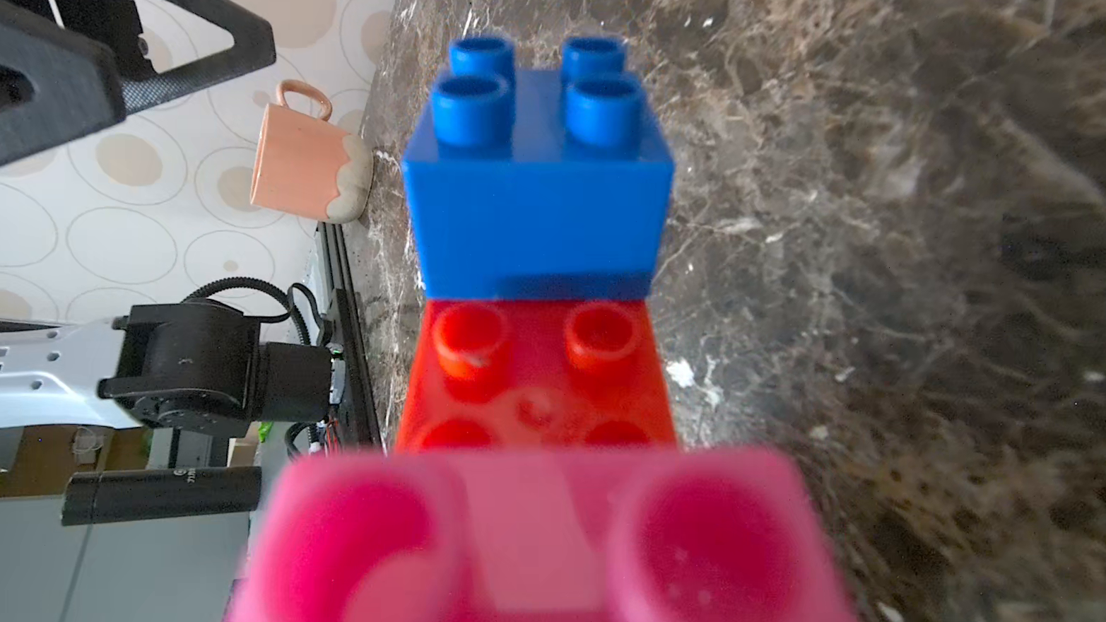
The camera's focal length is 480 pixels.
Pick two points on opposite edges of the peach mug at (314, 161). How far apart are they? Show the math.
Real size ≈ 12.1 cm
Edges: (301, 217), (329, 102)
Size in pixels = sqrt((329 - 301)^2 + (217 - 102)^2) = 118 px
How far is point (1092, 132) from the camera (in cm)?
8.2
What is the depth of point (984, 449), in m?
0.088
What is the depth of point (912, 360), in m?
0.098
